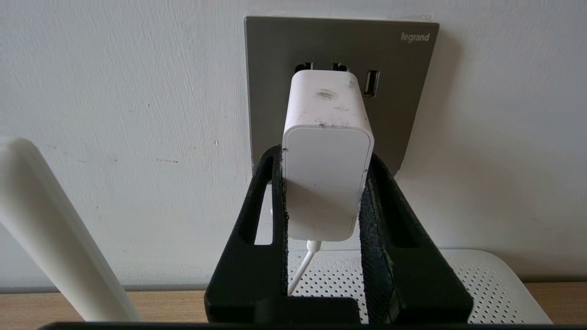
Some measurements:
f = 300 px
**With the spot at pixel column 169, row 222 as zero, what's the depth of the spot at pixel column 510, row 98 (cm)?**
roughly -4.6 cm

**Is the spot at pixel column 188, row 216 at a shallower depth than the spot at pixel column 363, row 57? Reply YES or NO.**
NO

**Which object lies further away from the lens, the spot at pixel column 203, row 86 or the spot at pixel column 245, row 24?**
the spot at pixel column 203, row 86

